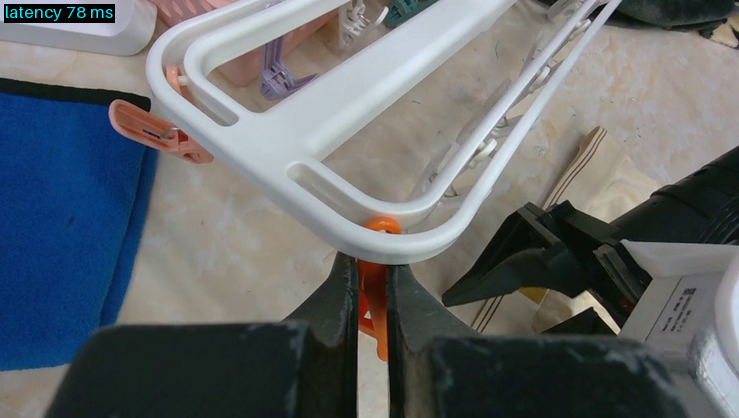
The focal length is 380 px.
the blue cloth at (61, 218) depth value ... 0.198 m
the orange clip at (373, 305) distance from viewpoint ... 0.128 m
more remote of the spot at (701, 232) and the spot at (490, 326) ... the spot at (490, 326)
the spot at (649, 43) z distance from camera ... 0.401 m
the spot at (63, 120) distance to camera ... 0.205 m
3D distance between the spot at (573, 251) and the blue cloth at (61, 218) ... 0.274 m
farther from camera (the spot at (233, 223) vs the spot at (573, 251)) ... the spot at (233, 223)
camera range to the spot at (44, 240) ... 0.194 m
